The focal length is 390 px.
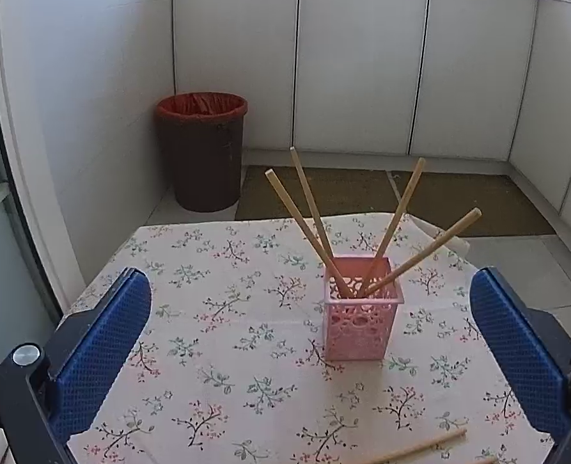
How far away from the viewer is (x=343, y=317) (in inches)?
15.26

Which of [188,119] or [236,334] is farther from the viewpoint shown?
[188,119]

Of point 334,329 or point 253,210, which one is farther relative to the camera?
point 253,210

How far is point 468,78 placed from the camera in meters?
1.12

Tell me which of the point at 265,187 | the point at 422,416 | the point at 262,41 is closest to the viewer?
the point at 422,416

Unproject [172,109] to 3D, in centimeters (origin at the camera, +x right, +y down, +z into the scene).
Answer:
(-34.0, -35.4, 110.1)

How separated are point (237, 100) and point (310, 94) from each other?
24.4cm

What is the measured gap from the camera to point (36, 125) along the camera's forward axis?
38.9 centimetres

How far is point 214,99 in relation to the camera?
115.5cm

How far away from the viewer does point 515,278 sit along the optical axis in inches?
35.48

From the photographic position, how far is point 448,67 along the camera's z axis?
3.643ft

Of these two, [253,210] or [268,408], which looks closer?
[268,408]

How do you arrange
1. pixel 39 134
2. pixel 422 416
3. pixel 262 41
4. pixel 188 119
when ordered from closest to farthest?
pixel 422 416 → pixel 39 134 → pixel 188 119 → pixel 262 41

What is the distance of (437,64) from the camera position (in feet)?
3.63

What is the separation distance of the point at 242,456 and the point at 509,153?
1.37 meters

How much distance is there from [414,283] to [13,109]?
55.1 cm

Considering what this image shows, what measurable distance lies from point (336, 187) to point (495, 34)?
2.440 feet

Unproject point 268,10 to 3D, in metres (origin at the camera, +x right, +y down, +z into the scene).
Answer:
(-0.060, -0.654, 1.045)

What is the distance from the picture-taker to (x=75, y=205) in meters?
0.70

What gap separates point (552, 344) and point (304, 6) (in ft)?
3.88

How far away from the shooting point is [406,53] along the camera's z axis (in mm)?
1096

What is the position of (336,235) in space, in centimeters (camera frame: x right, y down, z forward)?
(7.7, 0.6, 60.4)

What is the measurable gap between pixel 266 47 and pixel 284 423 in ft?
3.49
